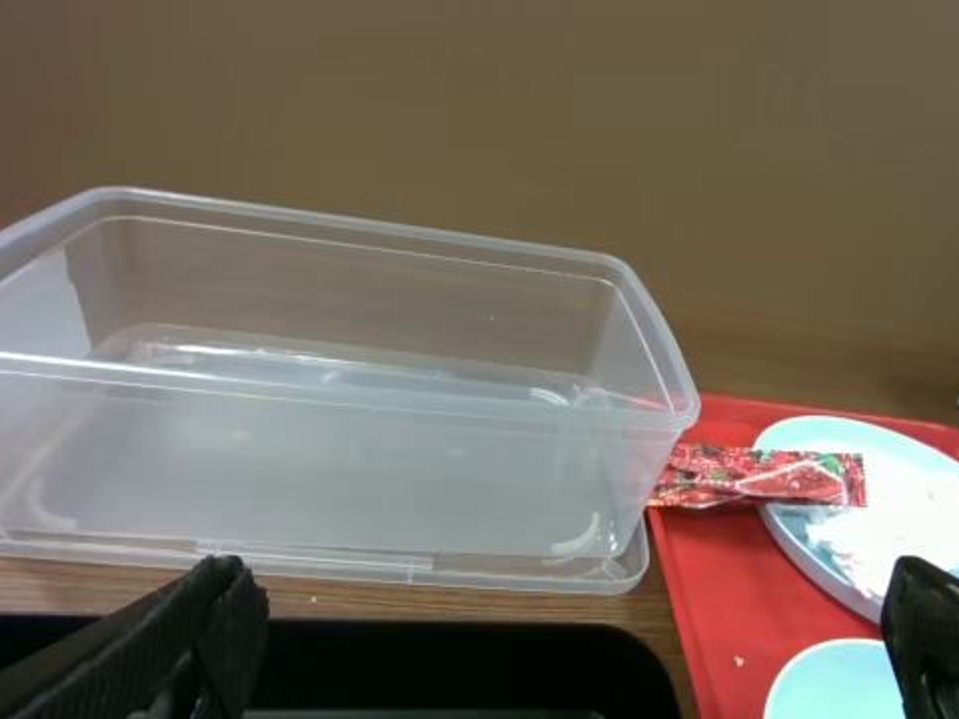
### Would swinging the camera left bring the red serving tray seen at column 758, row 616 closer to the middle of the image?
no

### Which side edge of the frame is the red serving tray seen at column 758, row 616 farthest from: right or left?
left

